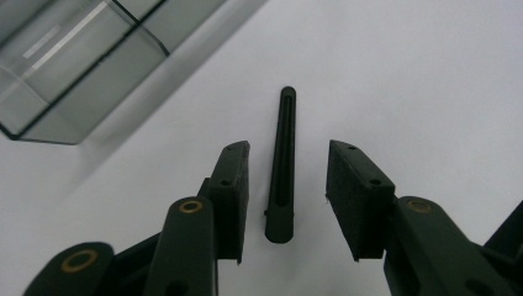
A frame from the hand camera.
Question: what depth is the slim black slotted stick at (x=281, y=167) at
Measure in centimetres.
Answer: Around 13.6cm

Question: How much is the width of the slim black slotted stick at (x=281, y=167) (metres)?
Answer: Around 0.011m

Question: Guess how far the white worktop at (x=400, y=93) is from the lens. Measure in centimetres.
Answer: Around 14.7cm

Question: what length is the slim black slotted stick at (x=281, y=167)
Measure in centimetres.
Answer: Around 7.9cm

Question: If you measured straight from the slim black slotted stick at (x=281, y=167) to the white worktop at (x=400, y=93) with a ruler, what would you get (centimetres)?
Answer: Around 7.8cm

